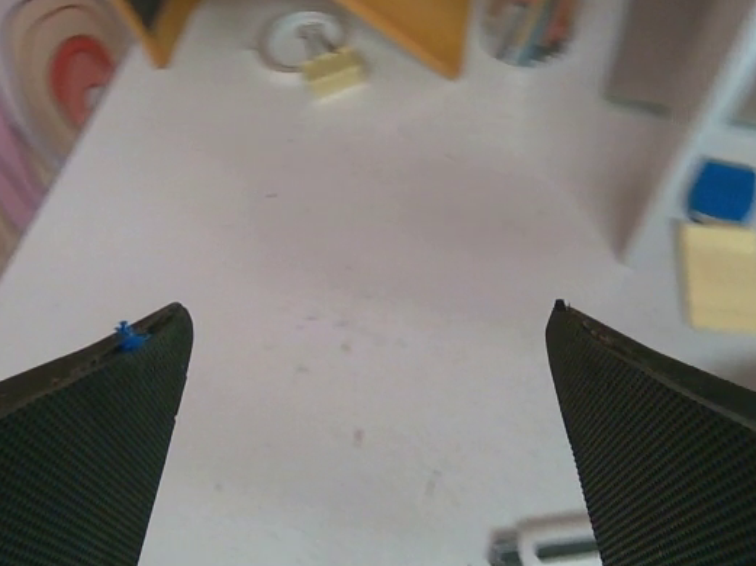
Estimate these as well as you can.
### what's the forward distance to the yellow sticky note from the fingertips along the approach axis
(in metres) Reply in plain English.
The along-axis distance from the fingertips to the yellow sticky note works out to 0.168m.

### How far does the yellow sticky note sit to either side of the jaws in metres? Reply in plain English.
Compared with the fingertips, the yellow sticky note sits off to the side by 0.245m right.

